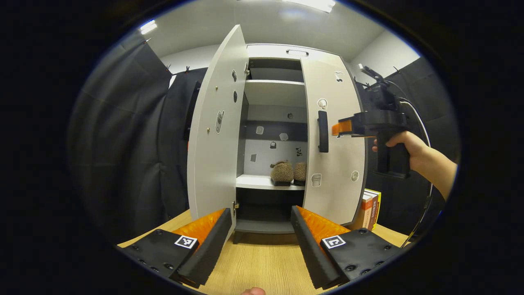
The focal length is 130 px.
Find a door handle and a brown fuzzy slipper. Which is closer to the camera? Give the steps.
Door handle: pixel (322, 114), depth ≈ 40.0 cm
Brown fuzzy slipper: pixel (283, 168), depth ≈ 46.2 cm
Depths: 40.0 < 46.2
Answer: door handle
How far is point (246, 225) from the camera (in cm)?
47.4
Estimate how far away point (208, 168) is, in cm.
24.6
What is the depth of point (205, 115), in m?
0.216
